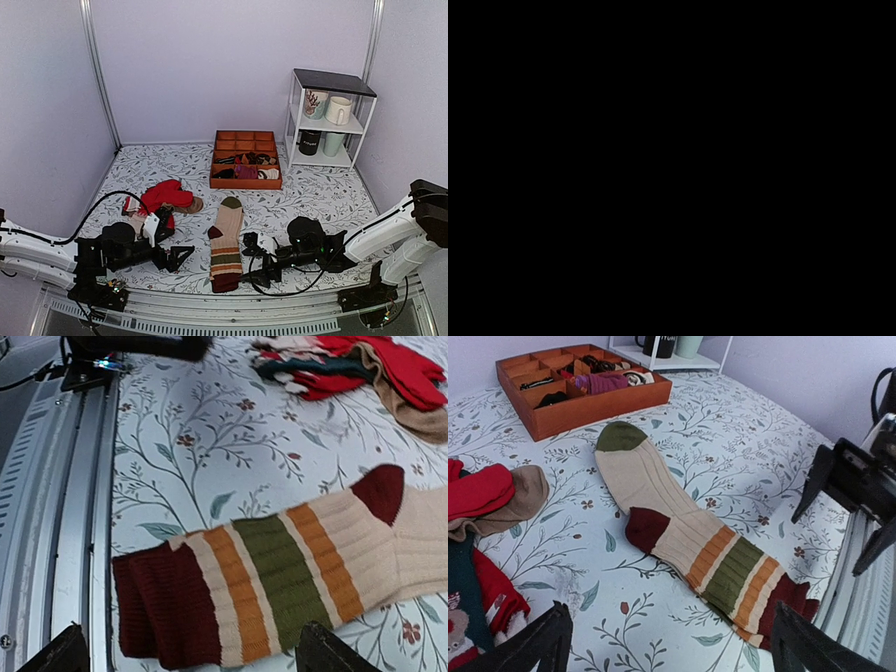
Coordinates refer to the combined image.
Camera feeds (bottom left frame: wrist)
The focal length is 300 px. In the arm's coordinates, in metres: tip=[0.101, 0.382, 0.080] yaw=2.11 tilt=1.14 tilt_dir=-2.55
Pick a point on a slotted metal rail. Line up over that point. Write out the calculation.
Slotted metal rail: pixel (75, 509)
Going straight down, the gripper lands at: (206, 661)
Offset right in the picture ~ -0.101 m
Offset up in the picture ~ 0.115 m
Picture right, in the arm's axes = (cos(yaw), sin(yaw)) = (cos(2.11), sin(2.11)) = (-0.513, 0.858)
Picture up, in the arm's axes = (-sin(yaw), cos(yaw)) = (-0.858, -0.513)
Move = offset right * picture right + offset up * picture up = -0.101 * (-0.513, 0.858) + 0.115 * (-0.858, -0.513) = (-0.047, -0.146) m
Goal = tip + move = (0.101, 0.382) + (-0.047, -0.146) = (0.054, 0.236) m
Length of the move = sqrt((-0.047)**2 + (-0.146)**2) = 0.153 m
Lined up before the move (within 0.02 m)? 0.153 >= 0.02, so no
